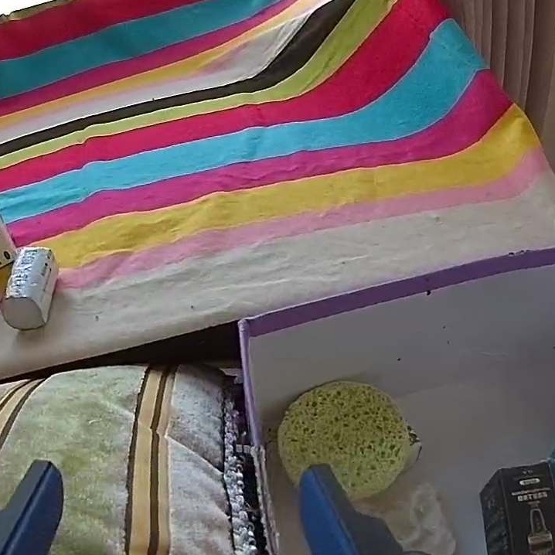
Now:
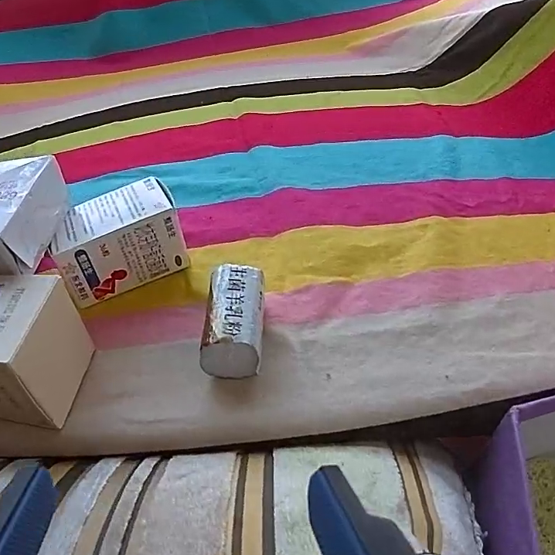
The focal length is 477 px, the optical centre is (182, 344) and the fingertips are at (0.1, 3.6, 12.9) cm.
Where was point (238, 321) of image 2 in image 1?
[22, 283]
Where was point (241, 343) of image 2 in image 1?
[22, 298]
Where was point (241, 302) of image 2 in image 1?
[28, 271]
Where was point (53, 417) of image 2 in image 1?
out of view
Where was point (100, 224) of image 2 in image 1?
out of view
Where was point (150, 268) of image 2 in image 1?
out of view
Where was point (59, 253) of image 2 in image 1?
out of view
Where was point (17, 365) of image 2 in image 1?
out of view
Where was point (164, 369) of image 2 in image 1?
out of view
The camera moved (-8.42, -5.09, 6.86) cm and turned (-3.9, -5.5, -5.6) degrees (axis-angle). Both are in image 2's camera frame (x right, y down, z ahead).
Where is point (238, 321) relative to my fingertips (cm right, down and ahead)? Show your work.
Same point in image 1: (22, 283)
Lens distortion: small
With the camera's turn undone = (22, 283) rotated by (3.9, 5.5, 5.6) degrees = (78, 239)
Shift in x = 78 − 238 = -160 px
Pixels from centre = 78 − 182 = -104 px
Depth = (focal length × move right − pixels from centre × move ahead) ÷ shift = (477 × (-8.42) − (-104) × 6.86) ÷ (-160) = (-4016.34 − (-713.44)) ÷ (-160) = -3302.9 ÷ (-160) = 20.6 cm
Right of the camera = (x − centre x) × depth ÷ focal length = (238 − 182) × 20.6 ÷ 477 = 2.4 cm
Down from the camera = (y − centre y) × depth ÷ focal length = (321 − 344) × 20.6 ÷ 477 = -1.0 cm
Offset = (right, down, depth) − fingertips = (2.4, -1.0, 20.6) − (0.1, 3.6, 12.9) = (2.3, -4.6, 7.7) cm
Is that point where the fingertips would close? no
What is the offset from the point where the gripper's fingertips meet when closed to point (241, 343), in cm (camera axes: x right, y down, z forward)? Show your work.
Same point in image 1: (22, 298)
Lens distortion: small
With the camera's turn undone = (22, 298) rotated by (3.9, 5.5, 5.6) degrees = (77, 254)
Shift in x = 77 − 241 = -164 px
Pixels from centre = 77 − 182 = -105 px
Depth = (focal length × move right − pixels from centre × move ahead) ÷ shift = (477 × (-8.42) − (-105) × 6.86) ÷ (-164) = (-4016.34 − (-720.3)) ÷ (-164) = -3296.04 ÷ (-164) = 20.1 cm
Right of the camera = (x − centre x) × depth ÷ focal length = (241 − 182) × 20.1 ÷ 477 = 2.5 cm
Down from the camera = (y − centre y) × depth ÷ focal length = (343 − 344) × 20.1 ÷ 477 = 0.0 cm
Offset = (right, down, depth) − fingertips = (2.5, 0.0, 20.1) − (0.1, 3.6, 12.9) = (2.4, -3.6, 7.2) cm
Is that point where the fingertips would close? no
